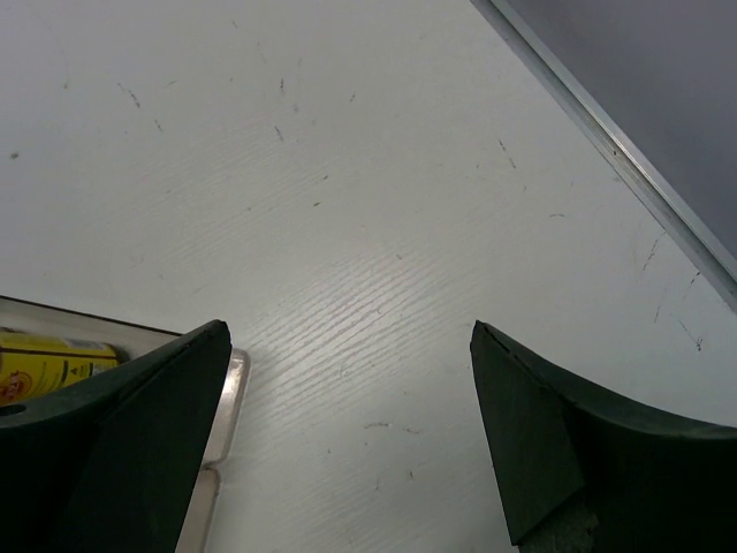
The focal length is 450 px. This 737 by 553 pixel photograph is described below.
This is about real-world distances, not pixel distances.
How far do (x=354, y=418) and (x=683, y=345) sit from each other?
0.21 meters

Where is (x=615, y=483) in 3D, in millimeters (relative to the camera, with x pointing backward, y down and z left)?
(-64, 29, -36)

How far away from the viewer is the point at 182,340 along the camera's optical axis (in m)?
0.12

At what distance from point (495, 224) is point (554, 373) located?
0.23 meters

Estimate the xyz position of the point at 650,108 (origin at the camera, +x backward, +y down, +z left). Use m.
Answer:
(-0.331, -0.129, -0.209)

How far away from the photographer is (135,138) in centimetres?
36.6

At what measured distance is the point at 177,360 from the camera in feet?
0.36

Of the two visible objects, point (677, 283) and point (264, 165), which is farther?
point (264, 165)

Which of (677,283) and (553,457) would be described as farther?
(677,283)

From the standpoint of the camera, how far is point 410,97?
13.60 inches

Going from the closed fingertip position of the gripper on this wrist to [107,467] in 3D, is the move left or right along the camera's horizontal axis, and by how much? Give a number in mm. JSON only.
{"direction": "left", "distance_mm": 41}

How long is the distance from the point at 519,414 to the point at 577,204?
247 millimetres

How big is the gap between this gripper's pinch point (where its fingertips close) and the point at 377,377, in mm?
155

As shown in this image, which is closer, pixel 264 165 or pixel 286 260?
pixel 286 260

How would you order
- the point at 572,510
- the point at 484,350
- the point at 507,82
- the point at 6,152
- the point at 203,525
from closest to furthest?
the point at 572,510 < the point at 484,350 < the point at 203,525 < the point at 507,82 < the point at 6,152

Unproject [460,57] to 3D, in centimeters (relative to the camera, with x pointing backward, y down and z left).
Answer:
(-34.9, -17.6, -7.1)

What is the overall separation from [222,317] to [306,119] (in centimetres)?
16.5

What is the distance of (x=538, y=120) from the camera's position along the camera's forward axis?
12.91 inches

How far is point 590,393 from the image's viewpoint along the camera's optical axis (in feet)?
0.29

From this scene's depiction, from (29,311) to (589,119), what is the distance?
1.461 ft

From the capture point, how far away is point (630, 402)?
85 millimetres

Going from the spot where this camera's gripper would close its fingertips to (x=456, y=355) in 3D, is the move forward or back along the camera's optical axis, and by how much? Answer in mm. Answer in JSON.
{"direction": "forward", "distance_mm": 145}

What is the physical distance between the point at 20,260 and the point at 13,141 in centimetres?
11.1

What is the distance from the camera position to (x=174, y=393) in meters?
0.11

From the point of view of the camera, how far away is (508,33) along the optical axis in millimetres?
357

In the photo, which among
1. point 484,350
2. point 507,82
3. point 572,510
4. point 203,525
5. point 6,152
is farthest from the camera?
point 6,152

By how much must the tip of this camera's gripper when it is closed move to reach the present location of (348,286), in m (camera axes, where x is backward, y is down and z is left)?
(-0.165, -0.014, 0.008)
